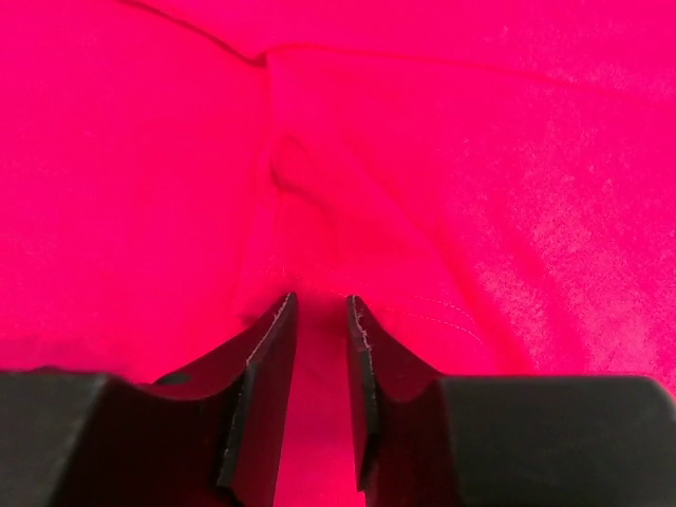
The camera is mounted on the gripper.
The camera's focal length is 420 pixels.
(1) Please tell me the depth of the spot at (320,53) as seen from the camera. I need it in inches.
Solution: 5.5
(2) Please tell me the depth of the spot at (282,18) as seen from the camera. I need it in inches.
Solution: 5.4
(3) Please tell me the depth of the spot at (444,145) as seen from the camera. I need it in inches.
Solution: 5.8
(4) Please tell me the depth of the spot at (559,184) as seen from the camera. I need it in inches.
Solution: 6.0
(5) Please tell me the depth of the spot at (527,275) as seen from the camera. I need it in inches.
Solution: 6.3
(6) Please tell me the depth of the spot at (313,317) as seen from the camera. I need it in inches.
Solution: 6.4
